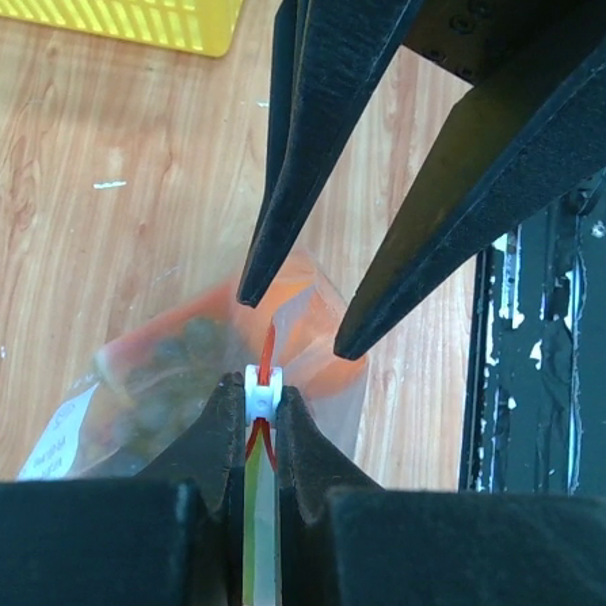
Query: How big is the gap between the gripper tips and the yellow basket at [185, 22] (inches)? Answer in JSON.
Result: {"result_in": 13.6}
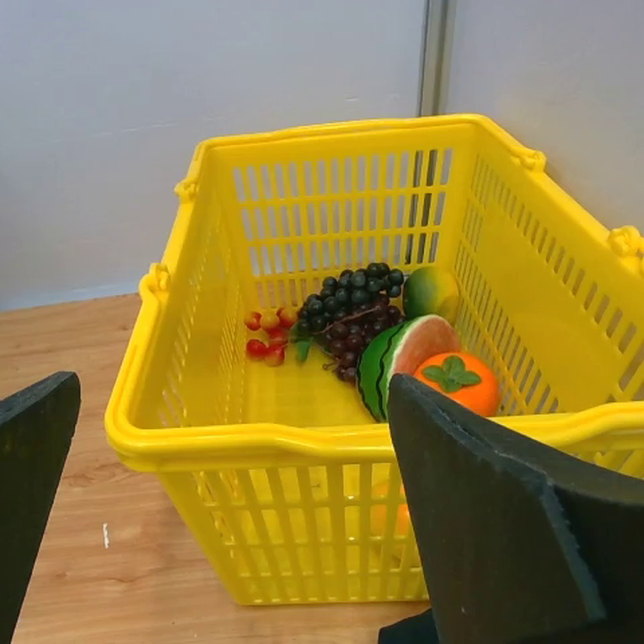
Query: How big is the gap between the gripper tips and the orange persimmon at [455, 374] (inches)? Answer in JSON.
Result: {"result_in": 15.8}
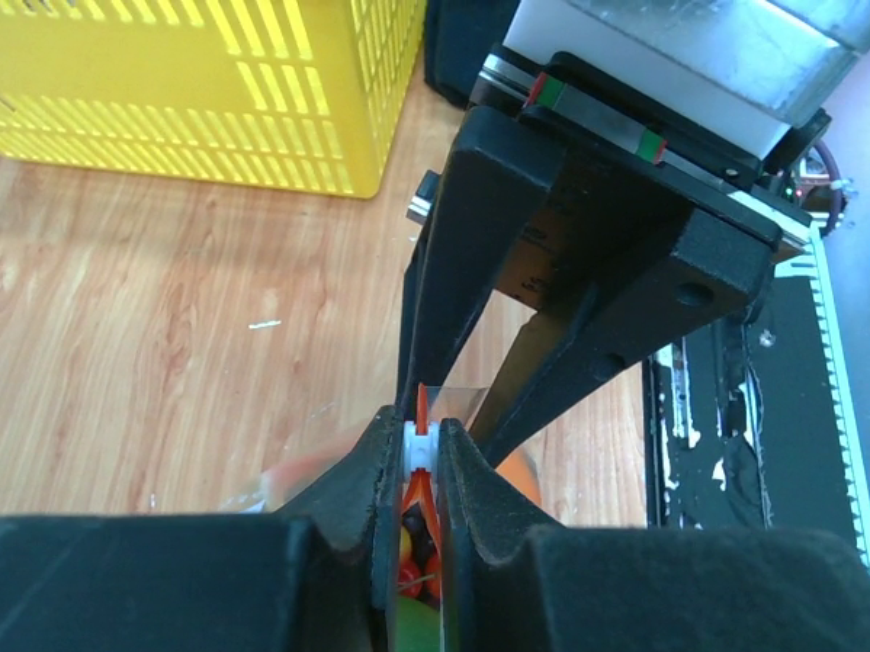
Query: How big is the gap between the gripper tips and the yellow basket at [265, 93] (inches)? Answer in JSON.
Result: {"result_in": 11.9}
